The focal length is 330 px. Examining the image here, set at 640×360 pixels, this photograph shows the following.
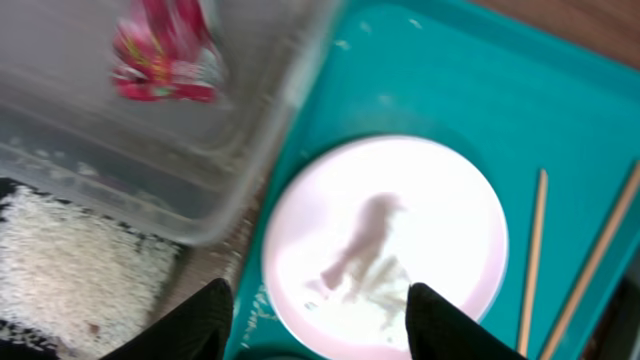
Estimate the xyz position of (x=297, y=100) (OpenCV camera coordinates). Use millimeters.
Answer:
(-17, -57, 231)

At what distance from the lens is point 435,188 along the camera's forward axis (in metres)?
0.25

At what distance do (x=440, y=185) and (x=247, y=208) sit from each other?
150 mm

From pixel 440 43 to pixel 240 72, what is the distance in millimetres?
147

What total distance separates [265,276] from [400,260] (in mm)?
110

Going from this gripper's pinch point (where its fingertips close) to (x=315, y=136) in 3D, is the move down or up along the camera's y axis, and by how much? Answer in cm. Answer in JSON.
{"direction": "up", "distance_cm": 6.7}

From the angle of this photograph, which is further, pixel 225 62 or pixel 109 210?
pixel 225 62

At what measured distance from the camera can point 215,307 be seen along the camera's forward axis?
0.267ft

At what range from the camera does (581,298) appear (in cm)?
28.6

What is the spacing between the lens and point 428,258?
268mm

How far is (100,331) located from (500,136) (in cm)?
35.4

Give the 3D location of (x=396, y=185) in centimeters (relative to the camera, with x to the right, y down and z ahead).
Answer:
(5.8, 0.3, 25.2)

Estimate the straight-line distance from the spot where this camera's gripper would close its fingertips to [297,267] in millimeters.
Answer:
166

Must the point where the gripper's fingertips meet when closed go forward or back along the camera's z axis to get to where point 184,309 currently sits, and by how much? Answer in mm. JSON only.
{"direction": "back", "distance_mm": 23}

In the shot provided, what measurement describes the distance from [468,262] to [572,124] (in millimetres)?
139

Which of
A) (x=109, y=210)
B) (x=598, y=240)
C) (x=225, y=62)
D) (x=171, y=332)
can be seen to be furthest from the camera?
(x=598, y=240)

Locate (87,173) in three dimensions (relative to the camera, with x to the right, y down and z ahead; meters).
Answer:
(-0.170, -0.006, 0.234)

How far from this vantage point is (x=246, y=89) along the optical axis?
23.1 cm

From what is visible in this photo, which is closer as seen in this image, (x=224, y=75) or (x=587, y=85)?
(x=224, y=75)

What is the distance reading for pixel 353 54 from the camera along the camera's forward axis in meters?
0.23

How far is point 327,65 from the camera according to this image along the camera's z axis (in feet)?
0.77

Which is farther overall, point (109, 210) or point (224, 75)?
point (224, 75)

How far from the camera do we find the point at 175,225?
0.468 ft

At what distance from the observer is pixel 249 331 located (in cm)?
27.1

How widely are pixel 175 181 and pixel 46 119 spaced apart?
9.6cm

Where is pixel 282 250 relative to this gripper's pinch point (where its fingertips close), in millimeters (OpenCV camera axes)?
(-29, 19, 152)

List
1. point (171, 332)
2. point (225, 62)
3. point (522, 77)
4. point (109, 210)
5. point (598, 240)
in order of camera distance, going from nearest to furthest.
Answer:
point (171, 332), point (109, 210), point (225, 62), point (522, 77), point (598, 240)
